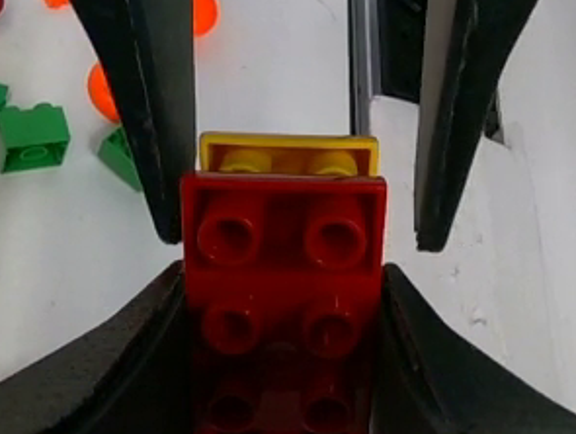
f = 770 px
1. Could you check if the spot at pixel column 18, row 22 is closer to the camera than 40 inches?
Yes
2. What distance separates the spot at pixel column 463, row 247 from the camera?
Depth: 19.3 inches.
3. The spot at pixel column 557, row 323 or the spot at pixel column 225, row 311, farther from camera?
It would be the spot at pixel column 557, row 323.
